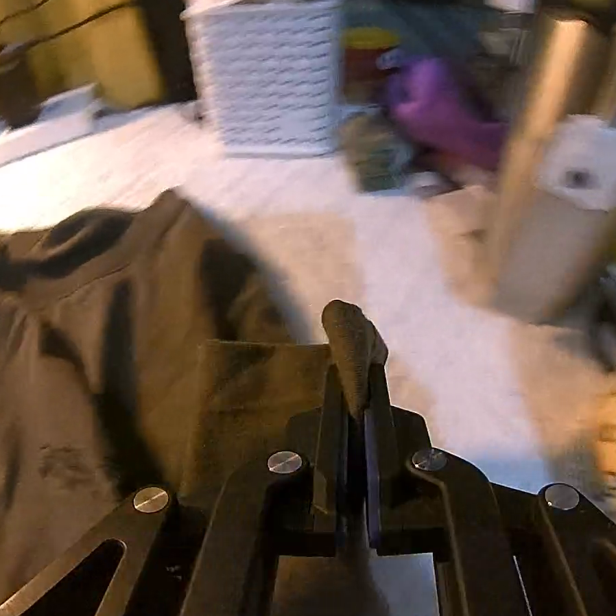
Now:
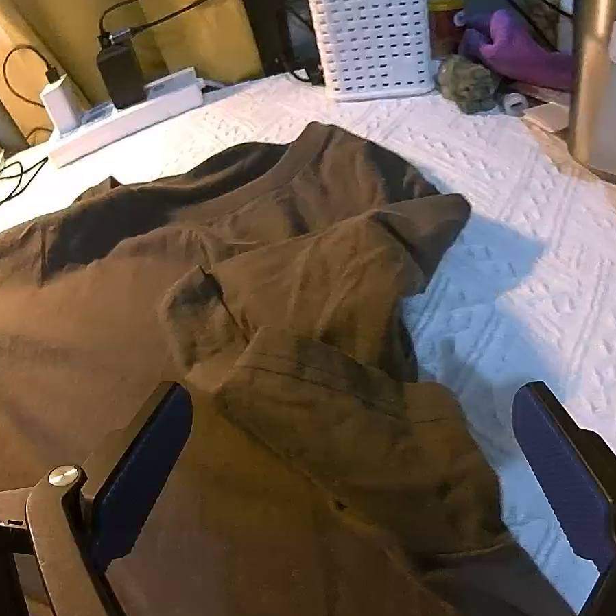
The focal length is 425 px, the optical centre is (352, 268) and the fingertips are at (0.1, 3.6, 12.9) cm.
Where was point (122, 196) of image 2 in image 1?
out of view
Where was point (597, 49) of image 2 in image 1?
[531, 151]
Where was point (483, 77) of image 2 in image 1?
[384, 150]
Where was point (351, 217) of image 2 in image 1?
[166, 337]
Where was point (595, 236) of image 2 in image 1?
[474, 401]
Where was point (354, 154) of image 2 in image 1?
[192, 251]
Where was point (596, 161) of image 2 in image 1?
[504, 292]
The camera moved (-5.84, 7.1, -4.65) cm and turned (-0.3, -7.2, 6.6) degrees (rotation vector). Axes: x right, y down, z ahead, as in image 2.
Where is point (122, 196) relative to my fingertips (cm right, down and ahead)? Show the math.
Same point in image 1: out of view, so can't triangulate
Estimated depth ~ 26.8 cm
Right of the camera ~ -16.4 cm
Down from the camera ~ -5.2 cm
From the fingertips = (right, down, depth) - fingertips = (-16.4, -5.2, 26.8) - (0.1, 3.6, 12.9) = (-16.5, -8.8, 13.9) cm
Between the fingers? no
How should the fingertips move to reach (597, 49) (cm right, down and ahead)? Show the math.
Same point in image 1: (531, 151)
Lens distortion: too large to triangulate
Estimated depth ~ 18.5 cm
Right of the camera ~ 13.7 cm
Down from the camera ~ -12.3 cm
From the fingertips = (right, down, depth) - fingertips = (13.7, -12.3, 18.5) - (0.1, 3.6, 12.9) = (13.6, -15.9, 5.6) cm
Between the fingers? no
